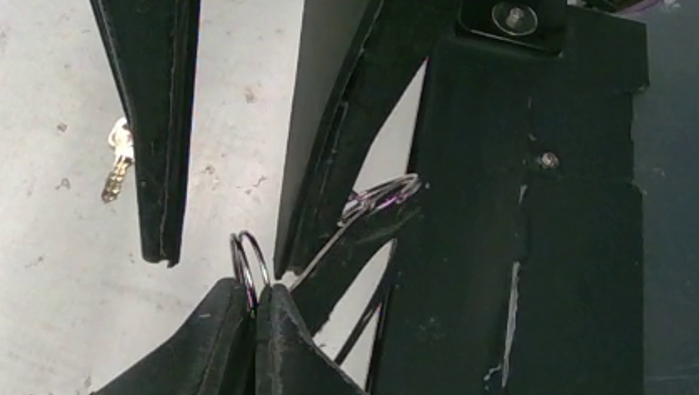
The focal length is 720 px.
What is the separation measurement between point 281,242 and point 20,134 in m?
0.278

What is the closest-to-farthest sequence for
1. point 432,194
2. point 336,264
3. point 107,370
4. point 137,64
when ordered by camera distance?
1. point 137,64
2. point 336,264
3. point 107,370
4. point 432,194

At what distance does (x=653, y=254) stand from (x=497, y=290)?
0.315 ft

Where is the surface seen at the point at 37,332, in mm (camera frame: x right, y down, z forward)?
(-151, 65, 333)

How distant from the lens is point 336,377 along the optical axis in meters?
0.093

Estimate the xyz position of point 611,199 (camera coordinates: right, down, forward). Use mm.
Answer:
(149, 1, 429)

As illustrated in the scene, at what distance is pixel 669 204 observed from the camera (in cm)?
43.5

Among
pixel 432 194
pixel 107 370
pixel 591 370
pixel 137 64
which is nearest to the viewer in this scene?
pixel 137 64

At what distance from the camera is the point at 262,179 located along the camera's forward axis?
15.64 inches

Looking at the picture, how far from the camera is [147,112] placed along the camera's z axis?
13.5 cm

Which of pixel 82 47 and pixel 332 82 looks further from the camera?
pixel 82 47

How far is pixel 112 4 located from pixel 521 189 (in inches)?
13.08

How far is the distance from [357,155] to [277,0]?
0.340 m

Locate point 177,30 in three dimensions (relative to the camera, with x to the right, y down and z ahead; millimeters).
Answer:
(-31, -30, 127)

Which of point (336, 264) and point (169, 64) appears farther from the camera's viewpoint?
point (336, 264)

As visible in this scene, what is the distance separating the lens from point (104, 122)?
39.8cm

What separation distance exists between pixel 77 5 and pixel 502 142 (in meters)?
0.273

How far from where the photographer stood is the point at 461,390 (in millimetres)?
358

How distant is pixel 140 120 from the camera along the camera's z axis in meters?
0.135

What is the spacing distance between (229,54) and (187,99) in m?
0.310

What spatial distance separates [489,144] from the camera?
1.427 feet

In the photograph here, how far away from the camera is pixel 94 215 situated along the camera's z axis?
14.53 inches

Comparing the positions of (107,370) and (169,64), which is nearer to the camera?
(169,64)
